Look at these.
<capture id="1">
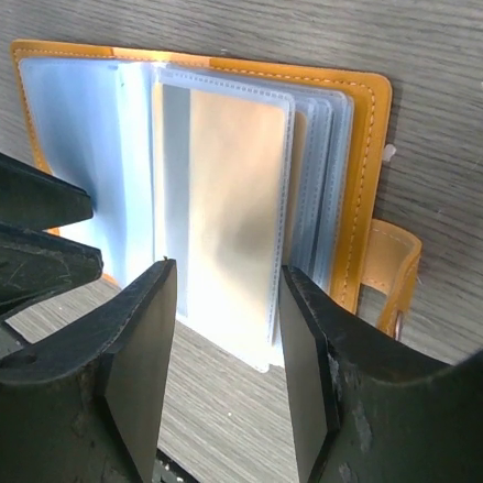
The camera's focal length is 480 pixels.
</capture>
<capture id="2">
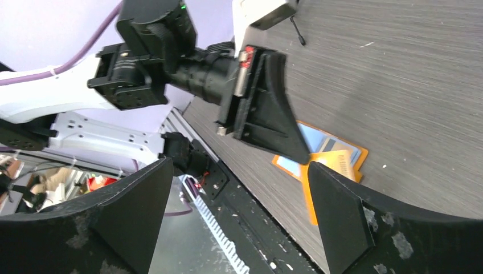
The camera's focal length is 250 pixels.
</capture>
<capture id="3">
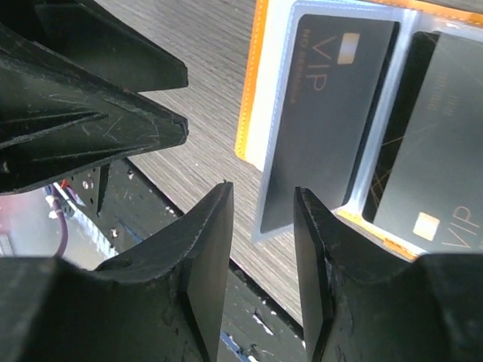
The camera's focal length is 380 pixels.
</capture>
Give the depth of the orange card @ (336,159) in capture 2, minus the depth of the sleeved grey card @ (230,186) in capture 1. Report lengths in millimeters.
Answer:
101
